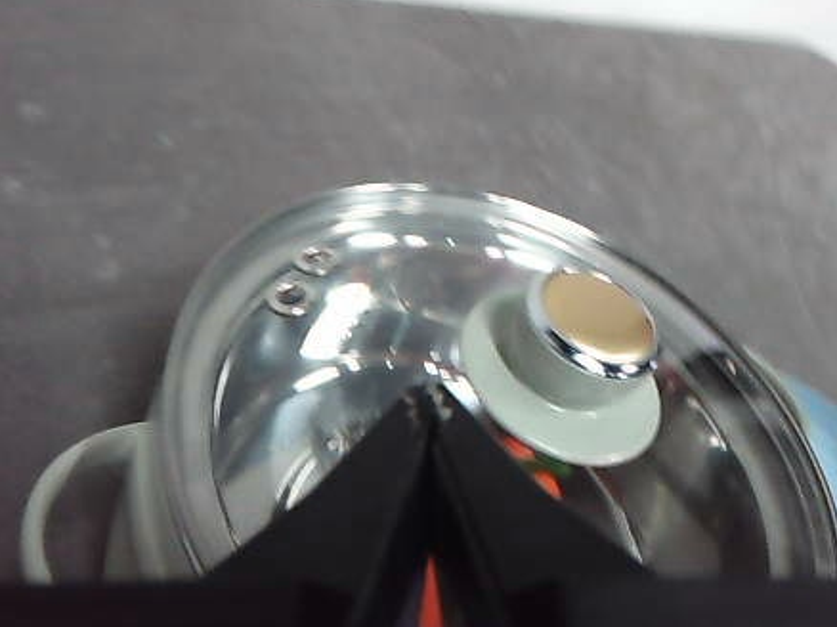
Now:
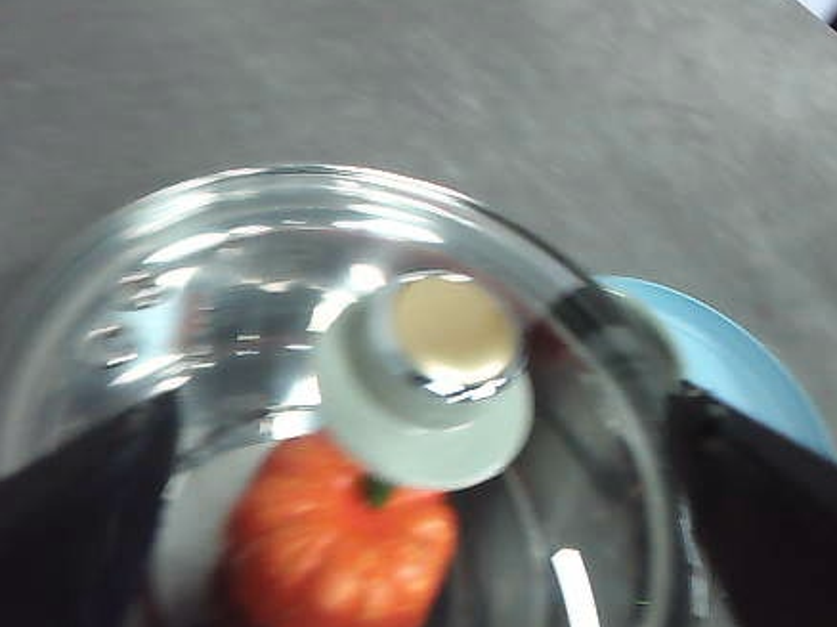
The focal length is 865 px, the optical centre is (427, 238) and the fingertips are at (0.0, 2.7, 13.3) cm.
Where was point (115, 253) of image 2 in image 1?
[296, 238]
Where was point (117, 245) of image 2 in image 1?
[298, 231]
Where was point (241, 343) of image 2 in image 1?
[386, 351]
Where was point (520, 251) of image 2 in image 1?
[656, 300]
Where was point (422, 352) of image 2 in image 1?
[570, 332]
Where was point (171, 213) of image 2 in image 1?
[346, 210]
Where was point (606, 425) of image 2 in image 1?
[725, 475]
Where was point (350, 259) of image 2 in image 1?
[487, 290]
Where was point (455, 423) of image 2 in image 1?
[590, 406]
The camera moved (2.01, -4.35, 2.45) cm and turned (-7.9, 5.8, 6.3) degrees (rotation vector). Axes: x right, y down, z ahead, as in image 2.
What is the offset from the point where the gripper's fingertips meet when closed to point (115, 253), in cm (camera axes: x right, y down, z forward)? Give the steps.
Match in image 1: (296, 238)
Lens distortion: small
Without the rotation = (296, 238) rotated by (7.9, -5.8, -6.3) degrees = (197, 137)
Disparity in y = 137 - 253 = -116 px
Pixels from centre = 137 - 238 = -101 px
Depth = (focal length * move down - pixels from centre * move ahead) / disparity = (865 * (-4.35) - (-101) * 2.45) / (-116) = (-3762.75 - (-247.45)) / (-116) = -3515.3 / (-116) = 30.3 cm
Right of the camera = (x - centre x) * depth / focal length = (115 - 427) * 30.3 / 865 = -10.9 cm
Down from the camera = (y - centre y) * depth / focal length = (253 - 238) * 30.3 / 865 = 0.5 cm
From the fingertips = (right, down, depth) - fingertips = (-10.9, 0.5, 30.3) - (0.0, 2.7, 13.3) = (-10.9, -2.2, 17.0) cm
Between the fingers? no
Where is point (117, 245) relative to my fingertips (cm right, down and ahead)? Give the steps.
Match in image 1: (298, 231)
Lens distortion: small
Without the rotation = (298, 231) rotated by (7.9, -5.8, -6.3) degrees = (198, 129)
Disparity in y = 129 - 245 = -116 px
Pixels from centre = 129 - 238 = -109 px
Depth = (focal length * move down - pixels from centre * move ahead) / disparity = (865 * (-4.35) - (-109) * 2.45) / (-116) = (-3762.75 - (-267.05)) / (-116) = -3495.7 / (-116) = 30.1 cm
Right of the camera = (x - centre x) * depth / focal length = (117 - 427) * 30.1 / 865 = -10.8 cm
Down from the camera = (y - centre y) * depth / focal length = (245 - 238) * 30.1 / 865 = 0.2 cm
From the fingertips = (right, down, depth) - fingertips = (-10.8, 0.2, 30.1) - (0.0, 2.7, 13.3) = (-10.8, -2.5, 16.8) cm
Between the fingers? no
